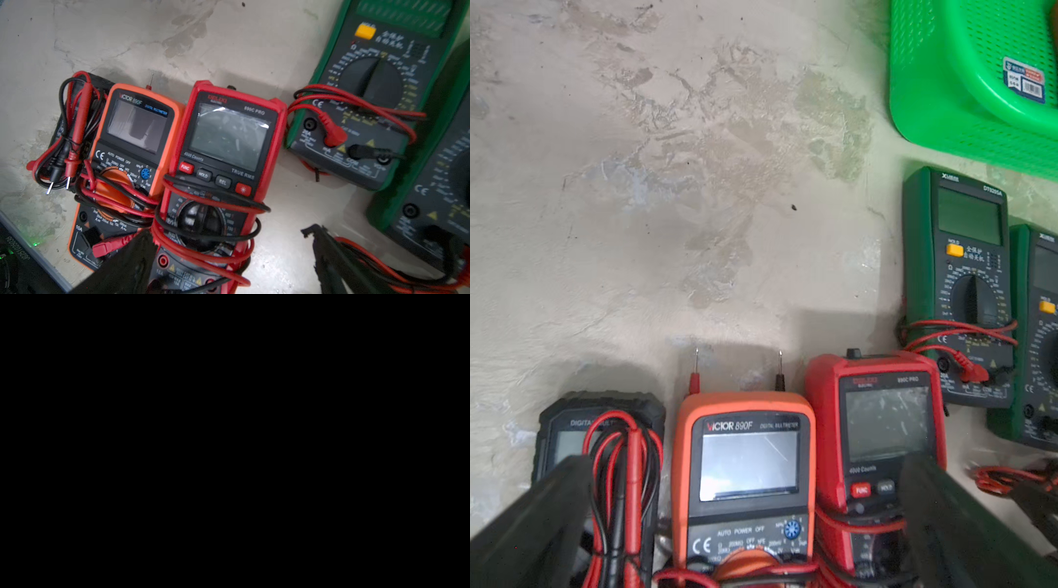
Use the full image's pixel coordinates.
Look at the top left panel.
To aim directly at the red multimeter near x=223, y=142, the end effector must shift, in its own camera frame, up.
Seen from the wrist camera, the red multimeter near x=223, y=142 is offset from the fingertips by 0.8 cm to the left.
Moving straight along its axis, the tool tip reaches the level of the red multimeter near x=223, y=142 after 5.6 cm.
